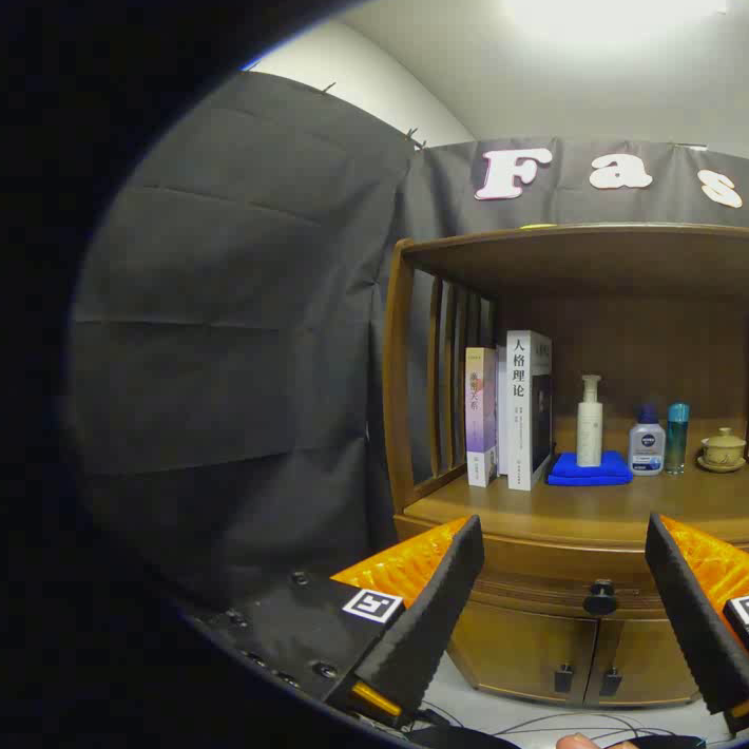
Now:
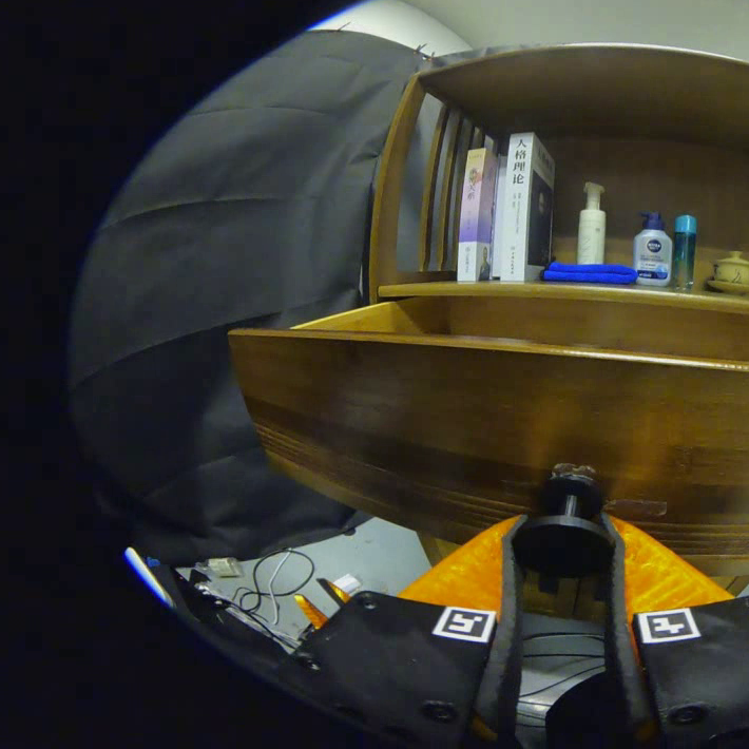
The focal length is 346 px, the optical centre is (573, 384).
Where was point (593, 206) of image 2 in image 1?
[590, 398]
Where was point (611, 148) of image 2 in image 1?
[605, 321]
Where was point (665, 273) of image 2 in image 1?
[658, 464]
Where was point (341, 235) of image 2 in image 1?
[348, 377]
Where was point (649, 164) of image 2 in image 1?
[640, 338]
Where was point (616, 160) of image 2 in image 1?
[610, 336]
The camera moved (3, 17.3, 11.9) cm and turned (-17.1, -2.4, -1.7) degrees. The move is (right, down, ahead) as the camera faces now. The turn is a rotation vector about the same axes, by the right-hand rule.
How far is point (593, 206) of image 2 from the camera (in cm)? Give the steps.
Same point in image 1: (590, 398)
Lens distortion: too large to triangulate
Depth by eye ≈ 49.7 cm
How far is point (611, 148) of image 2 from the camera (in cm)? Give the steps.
Same point in image 1: (605, 321)
Lens distortion: too large to triangulate
Depth by eye ≈ 51.7 cm
